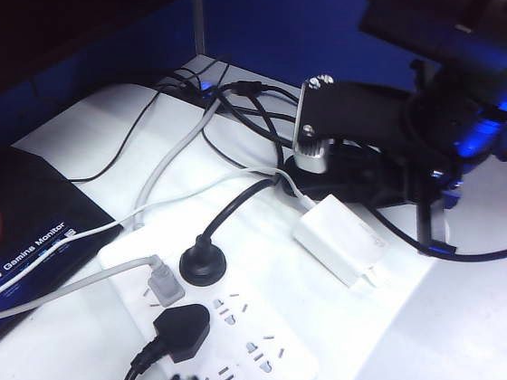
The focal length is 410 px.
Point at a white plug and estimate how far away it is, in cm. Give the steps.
Position in the image: (330, 231)
Edges: (325, 266), (365, 223)
Size in pixels = √((365 - 325)² + (266 - 223)²) = 59 px
Physical size ≈ 5.0 cm
Depth = focal length · physical size / size in pixels = 410 · 5.0 / 59 = 34.7 cm
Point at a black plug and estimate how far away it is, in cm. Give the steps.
Position in the image: (182, 326)
Edges: (157, 331), (195, 353)
Size in pixels = √((195 - 157)² + (353 - 331)²) = 44 px
Physical size ≈ 3.0 cm
Depth = focal length · physical size / size in pixels = 410 · 3.0 / 44 = 28.0 cm
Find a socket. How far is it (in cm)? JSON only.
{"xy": [252, 364], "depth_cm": 28.2}
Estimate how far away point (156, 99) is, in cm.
54.7
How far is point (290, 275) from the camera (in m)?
0.362
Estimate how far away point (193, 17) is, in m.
0.702
